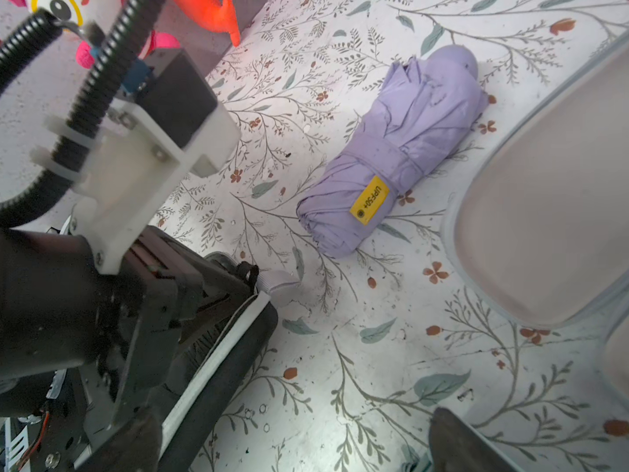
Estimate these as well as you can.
Fingertips: closer than 34 centimeters to the lilac umbrella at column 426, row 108? Reply YES or NO.
YES.
